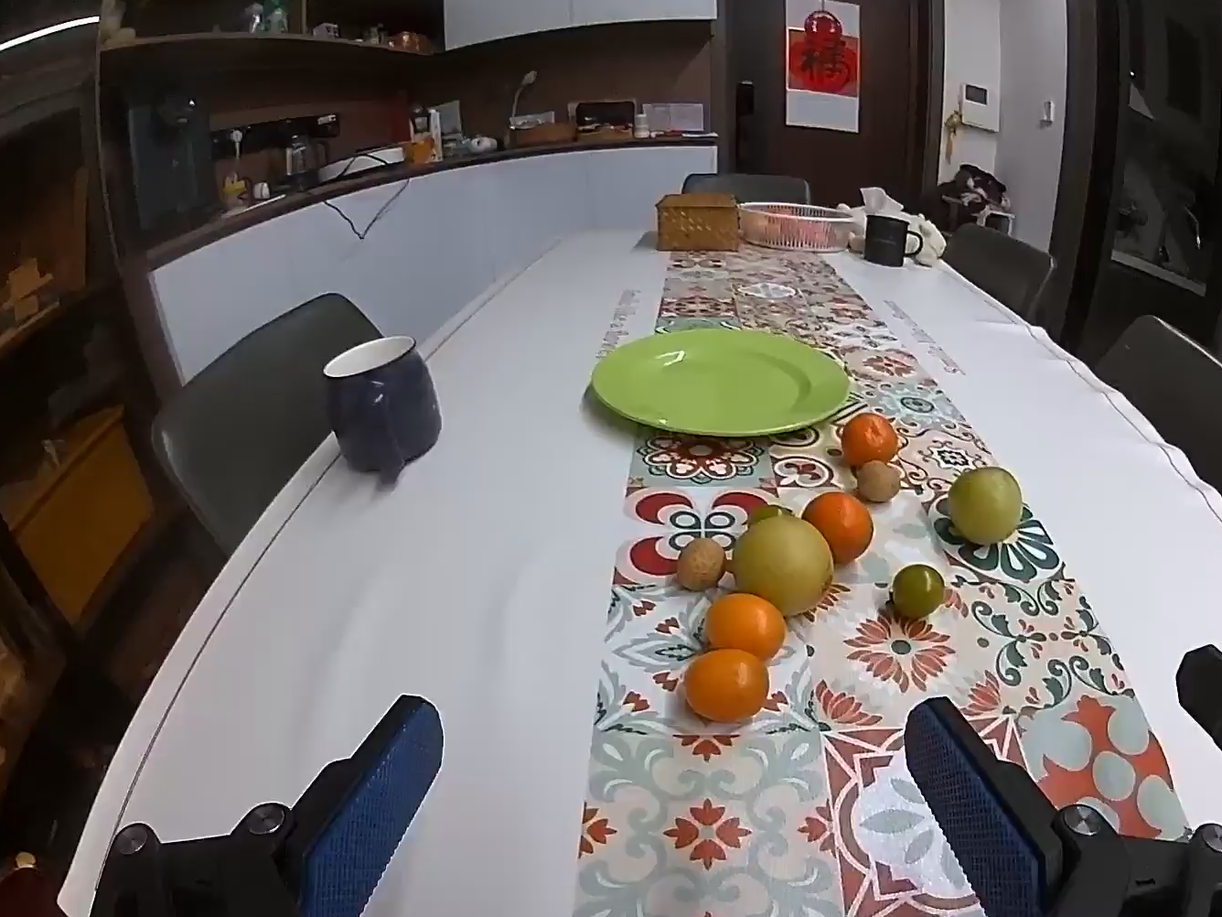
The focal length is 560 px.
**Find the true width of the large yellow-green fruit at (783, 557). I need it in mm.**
~47 millimeters

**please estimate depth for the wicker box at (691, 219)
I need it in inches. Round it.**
~37 inches

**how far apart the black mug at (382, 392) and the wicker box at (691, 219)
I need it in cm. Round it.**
~81 centimeters

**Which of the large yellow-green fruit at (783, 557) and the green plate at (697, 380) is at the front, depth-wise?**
the large yellow-green fruit

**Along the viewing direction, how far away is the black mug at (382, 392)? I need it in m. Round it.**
~0.36 meters

